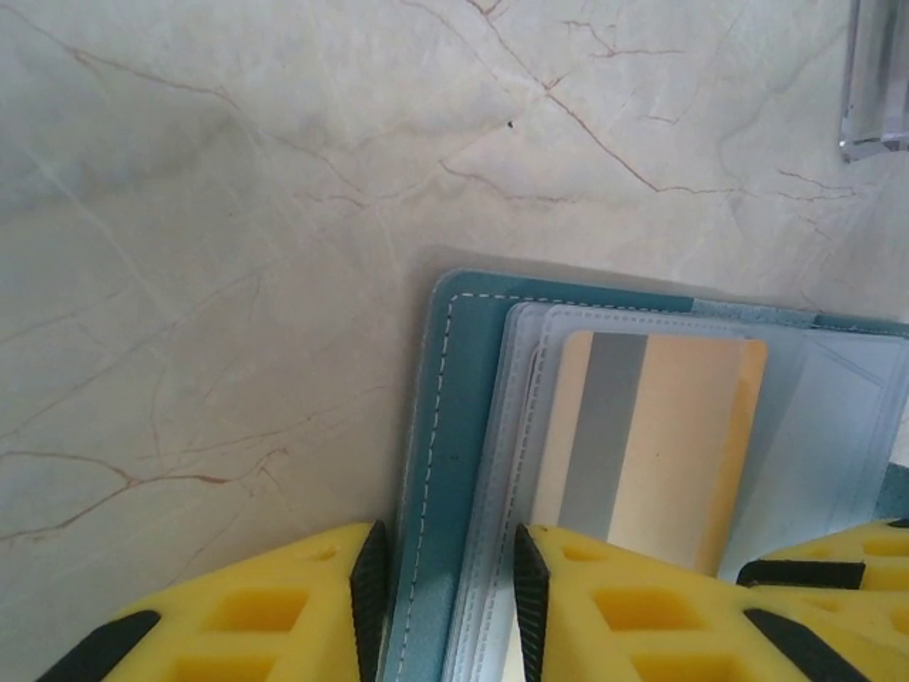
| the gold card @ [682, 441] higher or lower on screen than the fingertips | higher |
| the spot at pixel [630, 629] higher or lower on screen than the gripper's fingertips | lower |
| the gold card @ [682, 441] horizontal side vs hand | right |
